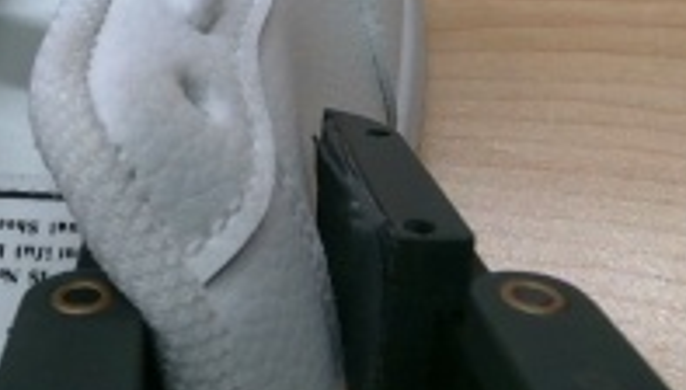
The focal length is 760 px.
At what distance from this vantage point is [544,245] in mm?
169

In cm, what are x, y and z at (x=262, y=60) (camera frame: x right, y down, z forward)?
(-1.0, -1.6, 9.0)

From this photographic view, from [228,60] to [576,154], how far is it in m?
0.11

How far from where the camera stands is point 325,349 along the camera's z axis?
8.4 centimetres

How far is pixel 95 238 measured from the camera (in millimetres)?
73

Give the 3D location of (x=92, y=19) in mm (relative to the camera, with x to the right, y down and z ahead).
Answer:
(-29, -20, 82)

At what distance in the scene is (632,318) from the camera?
161mm

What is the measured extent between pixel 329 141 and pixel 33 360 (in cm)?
4.6

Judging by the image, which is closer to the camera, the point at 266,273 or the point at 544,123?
the point at 266,273

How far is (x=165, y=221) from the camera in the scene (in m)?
0.07

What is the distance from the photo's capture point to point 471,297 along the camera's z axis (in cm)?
7.5

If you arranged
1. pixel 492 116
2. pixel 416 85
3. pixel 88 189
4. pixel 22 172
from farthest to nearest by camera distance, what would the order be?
pixel 492 116 → pixel 416 85 → pixel 22 172 → pixel 88 189

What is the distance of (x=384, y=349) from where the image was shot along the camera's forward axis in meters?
0.08

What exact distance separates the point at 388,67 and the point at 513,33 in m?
0.06

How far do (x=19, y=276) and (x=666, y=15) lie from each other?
0.15 metres

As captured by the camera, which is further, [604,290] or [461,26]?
[461,26]

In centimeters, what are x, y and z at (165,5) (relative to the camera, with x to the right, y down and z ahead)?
(-2.1, -2.3, 8.7)

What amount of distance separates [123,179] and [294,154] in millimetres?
21

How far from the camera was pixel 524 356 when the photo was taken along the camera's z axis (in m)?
0.07

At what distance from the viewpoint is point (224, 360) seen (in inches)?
2.91

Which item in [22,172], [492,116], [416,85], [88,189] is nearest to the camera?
[88,189]

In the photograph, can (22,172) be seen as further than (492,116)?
No
